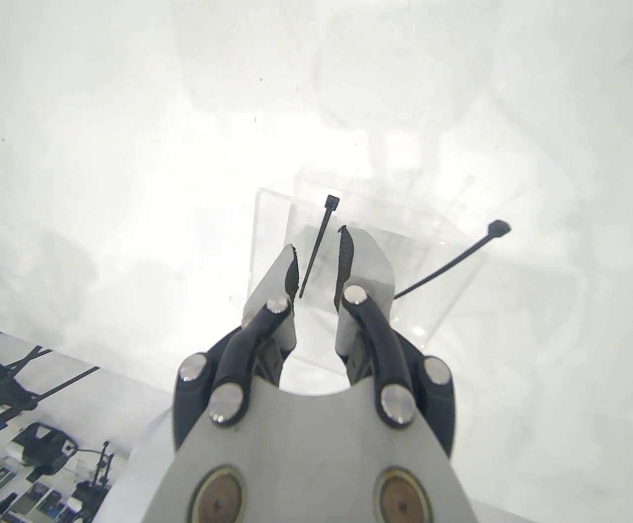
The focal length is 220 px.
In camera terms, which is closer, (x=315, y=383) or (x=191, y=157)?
(x=191, y=157)

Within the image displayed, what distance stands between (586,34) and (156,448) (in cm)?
64.2

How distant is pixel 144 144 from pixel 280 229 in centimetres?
9.3

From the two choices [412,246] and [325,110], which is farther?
[412,246]

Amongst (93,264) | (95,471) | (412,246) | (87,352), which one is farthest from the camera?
(95,471)

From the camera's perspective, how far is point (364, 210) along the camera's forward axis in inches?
4.81

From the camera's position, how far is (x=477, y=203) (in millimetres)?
109

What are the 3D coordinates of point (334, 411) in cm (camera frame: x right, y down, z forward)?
(0.0, 4.8, 6.4)

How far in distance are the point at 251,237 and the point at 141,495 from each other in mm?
465

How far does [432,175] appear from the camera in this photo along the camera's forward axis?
107mm

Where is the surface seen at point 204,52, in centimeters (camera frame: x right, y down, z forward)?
(-5.9, -8.9, 10.2)

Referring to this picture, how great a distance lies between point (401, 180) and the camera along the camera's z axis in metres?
0.111

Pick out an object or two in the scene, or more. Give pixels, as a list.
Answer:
- black zip tie [317,247]
- clear box [271,233]

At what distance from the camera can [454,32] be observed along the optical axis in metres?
0.083

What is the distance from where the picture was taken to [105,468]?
2658 millimetres

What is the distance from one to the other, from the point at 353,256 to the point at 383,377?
0.141 feet

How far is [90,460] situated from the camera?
2.724m

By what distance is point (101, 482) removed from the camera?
2587 millimetres
